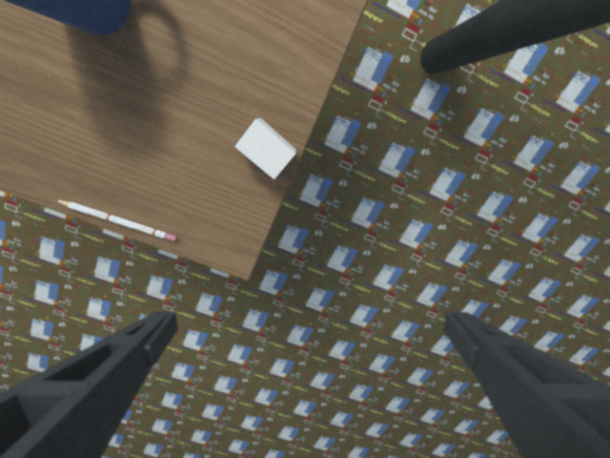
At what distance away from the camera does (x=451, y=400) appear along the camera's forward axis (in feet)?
4.407

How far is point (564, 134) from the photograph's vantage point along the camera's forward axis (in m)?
0.898

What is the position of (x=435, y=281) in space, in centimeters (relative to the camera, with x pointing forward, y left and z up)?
(109.8, -50.1, -20.4)

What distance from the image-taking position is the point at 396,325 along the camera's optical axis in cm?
117.6

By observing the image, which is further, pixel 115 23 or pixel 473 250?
pixel 473 250

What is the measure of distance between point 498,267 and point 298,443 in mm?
1271

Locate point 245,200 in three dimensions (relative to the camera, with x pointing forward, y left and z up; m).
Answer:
(0.341, 0.071, 0.034)

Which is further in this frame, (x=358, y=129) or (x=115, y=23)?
(x=358, y=129)

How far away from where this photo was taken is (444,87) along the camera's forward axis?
33.29 inches

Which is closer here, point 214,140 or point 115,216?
point 214,140

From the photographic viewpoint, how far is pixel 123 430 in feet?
4.619

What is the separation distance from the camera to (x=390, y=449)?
1478mm

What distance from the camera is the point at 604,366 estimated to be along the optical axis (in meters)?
1.271

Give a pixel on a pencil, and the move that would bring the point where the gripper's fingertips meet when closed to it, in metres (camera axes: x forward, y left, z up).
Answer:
(119, 220), offset (0.251, 0.224, 0.039)

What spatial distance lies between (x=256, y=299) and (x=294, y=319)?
175 mm

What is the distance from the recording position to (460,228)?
3.332ft

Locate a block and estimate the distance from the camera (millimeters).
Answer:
(266,148), 285 millimeters

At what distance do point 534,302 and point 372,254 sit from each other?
70.2 cm

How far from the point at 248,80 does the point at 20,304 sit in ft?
4.666
